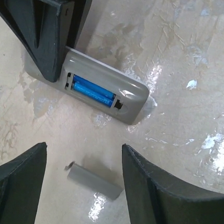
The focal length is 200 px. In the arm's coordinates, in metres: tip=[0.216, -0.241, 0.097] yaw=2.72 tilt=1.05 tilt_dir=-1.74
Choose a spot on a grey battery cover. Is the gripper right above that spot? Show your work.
Grey battery cover: at (94, 181)
Spot straight below the gripper: (115, 148)
Error right in the image ≈ -0.024 m
Error up in the image ≈ -0.036 m
Image right, in the arm's axes = (cos(yaw), sin(yaw)) = (cos(2.72), sin(2.72)) = (-0.912, 0.409)
Image up, in the arm's axes = (-sin(yaw), cos(yaw)) = (-0.409, -0.912)
Move = error right × image right + error up × image up = -0.024 × (-0.912, 0.409) + (-0.036) × (-0.409, -0.912) = (0.037, 0.023) m
Target = tip + move = (0.216, -0.241) + (0.037, 0.023) = (0.253, -0.218) m
Distance to move = √(0.037² + 0.023²) = 0.044 m
Lined up (within 0.02 m)? 0.044 ≥ 0.02, so no
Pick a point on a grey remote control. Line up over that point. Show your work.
Grey remote control: at (105, 89)
Spot straight below the gripper: (115, 148)
Error right in the image ≈ 0.004 m
Error up in the image ≈ 0.054 m
Image right, in the arm's axes = (cos(yaw), sin(yaw)) = (cos(2.72), sin(2.72)) = (-0.912, 0.409)
Image up, in the arm's axes = (-sin(yaw), cos(yaw)) = (-0.409, -0.912)
Move = error right × image right + error up × image up = 0.004 × (-0.912, 0.409) + 0.054 × (-0.409, -0.912) = (-0.026, -0.048) m
Target = tip + move = (0.216, -0.241) + (-0.026, -0.048) = (0.190, -0.289) m
Distance to move = √((-0.026)² + (-0.048)²) = 0.055 m
Lined up before moving (within 0.02 m)? 0.055 ≥ 0.02, so no
